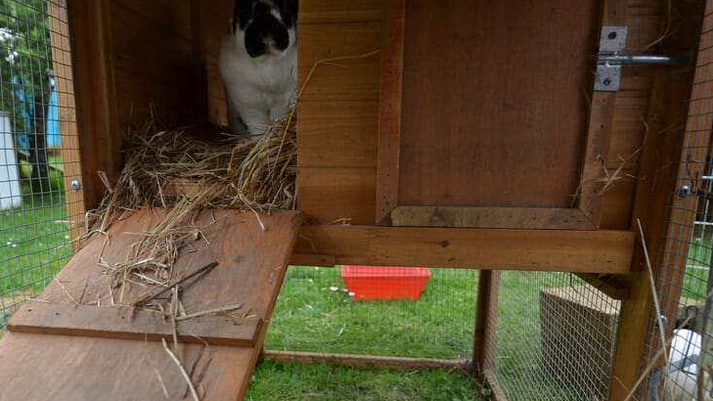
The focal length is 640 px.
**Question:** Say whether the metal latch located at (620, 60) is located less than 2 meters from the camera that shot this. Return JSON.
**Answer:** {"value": true}

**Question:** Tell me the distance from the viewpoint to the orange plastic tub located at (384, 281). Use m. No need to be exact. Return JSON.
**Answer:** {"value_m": 2.35}

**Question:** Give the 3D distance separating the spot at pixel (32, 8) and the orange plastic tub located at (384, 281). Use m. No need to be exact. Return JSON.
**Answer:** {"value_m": 1.59}

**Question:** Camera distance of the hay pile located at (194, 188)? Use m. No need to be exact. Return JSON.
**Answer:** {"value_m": 1.14}

